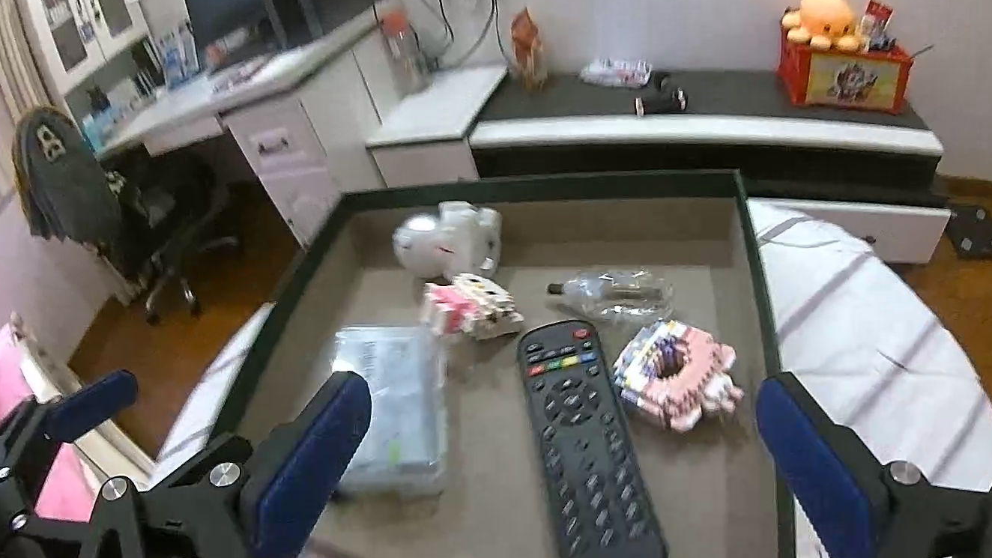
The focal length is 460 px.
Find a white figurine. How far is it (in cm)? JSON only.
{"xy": [458, 241], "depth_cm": 27.3}
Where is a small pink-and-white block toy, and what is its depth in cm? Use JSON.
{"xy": [475, 308], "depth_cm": 24.5}
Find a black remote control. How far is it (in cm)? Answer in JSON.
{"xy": [612, 549], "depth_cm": 15.9}
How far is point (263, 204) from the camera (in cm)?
189.6
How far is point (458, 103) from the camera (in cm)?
118.6
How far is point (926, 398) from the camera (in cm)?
18.5
